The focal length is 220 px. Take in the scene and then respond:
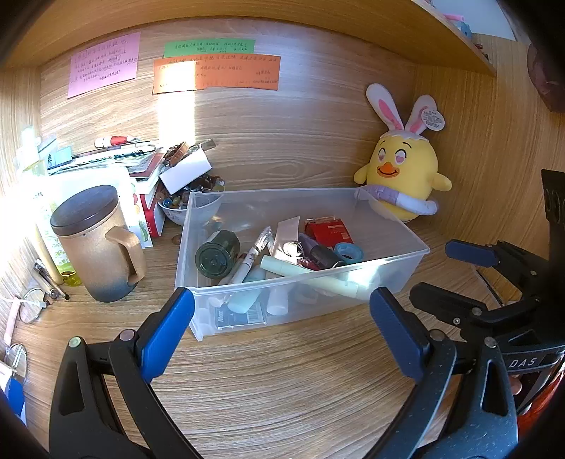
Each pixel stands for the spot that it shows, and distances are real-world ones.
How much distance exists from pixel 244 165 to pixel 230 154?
3.3 centimetres

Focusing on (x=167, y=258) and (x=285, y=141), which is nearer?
(x=167, y=258)

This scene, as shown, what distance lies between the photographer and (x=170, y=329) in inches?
3.08

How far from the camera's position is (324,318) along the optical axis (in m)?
0.214

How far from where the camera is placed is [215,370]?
155 mm

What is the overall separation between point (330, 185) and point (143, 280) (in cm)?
39.3

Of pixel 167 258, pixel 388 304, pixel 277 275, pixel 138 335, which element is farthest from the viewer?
pixel 167 258

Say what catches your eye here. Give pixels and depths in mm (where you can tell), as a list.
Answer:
- yellow bunny-eared plush (400, 184): 329 mm
- red box (329, 231): 301 mm
- dark green bottle (212, 255): 212 mm
- brown lidded mug (99, 243): 151 mm
- clear plastic bin (388, 263)

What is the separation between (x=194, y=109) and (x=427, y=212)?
0.421 meters

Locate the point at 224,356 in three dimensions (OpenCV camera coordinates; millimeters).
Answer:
(-53, 117, 169)

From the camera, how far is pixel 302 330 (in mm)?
201

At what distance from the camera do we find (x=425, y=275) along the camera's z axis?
0.274m

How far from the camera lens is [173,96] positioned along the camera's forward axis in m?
0.266

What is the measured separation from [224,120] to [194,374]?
353mm

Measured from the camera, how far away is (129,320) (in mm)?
177

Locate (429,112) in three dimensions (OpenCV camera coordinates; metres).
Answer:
(0.296, -0.234, 0.316)

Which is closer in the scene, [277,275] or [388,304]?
[388,304]

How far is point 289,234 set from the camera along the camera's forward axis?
0.282 meters
